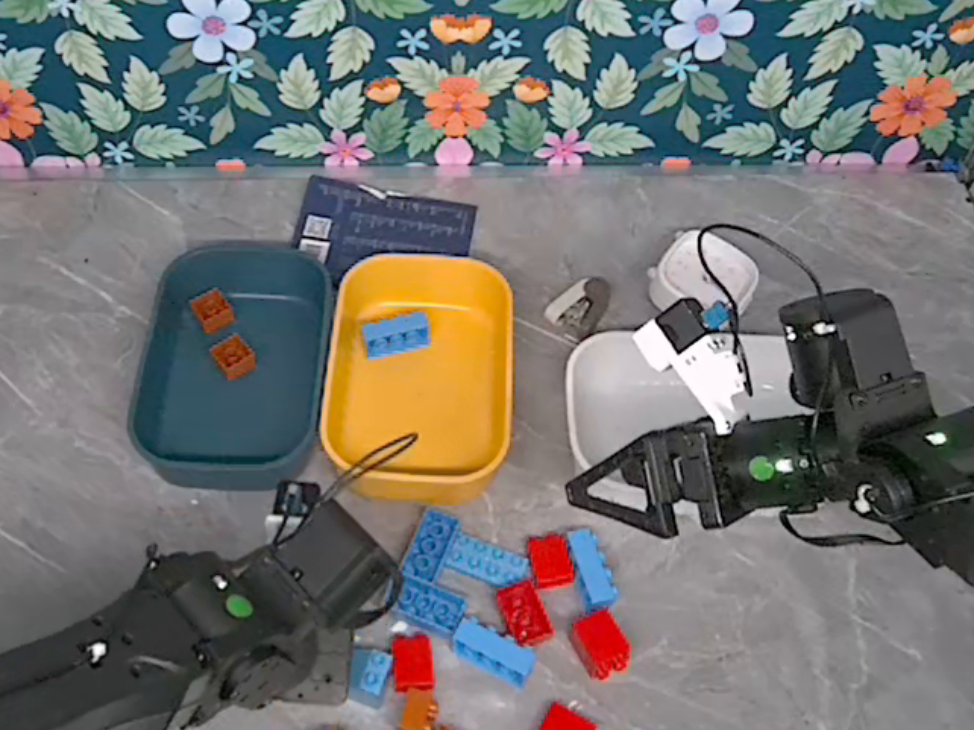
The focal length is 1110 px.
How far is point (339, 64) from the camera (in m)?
1.152
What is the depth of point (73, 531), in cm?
96.2
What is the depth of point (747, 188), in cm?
121.9
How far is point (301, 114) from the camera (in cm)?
120.3
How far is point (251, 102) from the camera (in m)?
1.189
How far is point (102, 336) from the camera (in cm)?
108.9
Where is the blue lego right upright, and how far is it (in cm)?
(595, 574), 90.3 cm
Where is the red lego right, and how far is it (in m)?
(607, 650), 0.883 m
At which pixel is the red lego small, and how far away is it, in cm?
(414, 651), 86.9 cm
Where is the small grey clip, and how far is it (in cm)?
(580, 305), 107.8 cm
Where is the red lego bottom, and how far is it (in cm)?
(563, 729), 84.7 cm
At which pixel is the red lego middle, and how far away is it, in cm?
(527, 618), 89.9 cm
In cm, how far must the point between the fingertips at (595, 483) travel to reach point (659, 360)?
10.5
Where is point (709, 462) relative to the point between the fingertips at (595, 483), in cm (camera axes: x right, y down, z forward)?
5.4, -3.0, -9.3
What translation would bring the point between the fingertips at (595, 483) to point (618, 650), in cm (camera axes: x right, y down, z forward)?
3.4, 14.9, 9.3
